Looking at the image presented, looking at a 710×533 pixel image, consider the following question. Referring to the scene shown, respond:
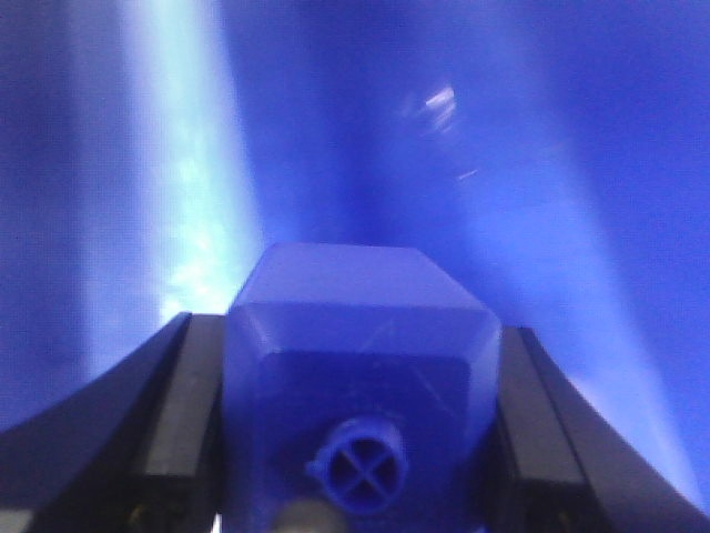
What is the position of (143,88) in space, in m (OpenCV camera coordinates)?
(-0.112, -0.087, 0.311)

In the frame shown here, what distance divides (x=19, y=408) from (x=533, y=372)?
0.243 meters

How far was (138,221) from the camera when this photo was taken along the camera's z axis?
0.288 metres

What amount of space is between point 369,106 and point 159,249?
0.140 metres

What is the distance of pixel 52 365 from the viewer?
0.262m

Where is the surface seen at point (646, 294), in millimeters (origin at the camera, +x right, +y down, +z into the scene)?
(150, 26, 273)

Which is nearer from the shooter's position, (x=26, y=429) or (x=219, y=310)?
(x=26, y=429)

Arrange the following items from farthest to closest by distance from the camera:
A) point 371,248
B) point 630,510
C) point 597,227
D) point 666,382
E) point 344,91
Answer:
point 344,91, point 597,227, point 666,382, point 371,248, point 630,510

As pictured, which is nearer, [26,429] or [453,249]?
[26,429]

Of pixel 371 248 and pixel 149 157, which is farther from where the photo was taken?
pixel 149 157

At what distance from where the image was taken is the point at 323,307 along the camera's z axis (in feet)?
0.276

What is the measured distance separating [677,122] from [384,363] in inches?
8.79

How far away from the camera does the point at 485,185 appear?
0.987 feet

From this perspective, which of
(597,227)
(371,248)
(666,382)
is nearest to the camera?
(371,248)

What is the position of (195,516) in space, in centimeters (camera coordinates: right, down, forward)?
(-2.0, 3.8, 7.7)

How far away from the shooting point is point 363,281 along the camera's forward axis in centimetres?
9.7

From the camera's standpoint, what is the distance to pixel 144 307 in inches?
10.82

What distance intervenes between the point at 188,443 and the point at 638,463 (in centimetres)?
6.3

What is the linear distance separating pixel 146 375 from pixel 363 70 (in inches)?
10.51

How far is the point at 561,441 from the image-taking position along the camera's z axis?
80mm

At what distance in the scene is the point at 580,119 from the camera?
0.302 metres

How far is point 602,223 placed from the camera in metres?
0.291

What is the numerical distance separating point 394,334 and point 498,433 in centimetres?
2.2
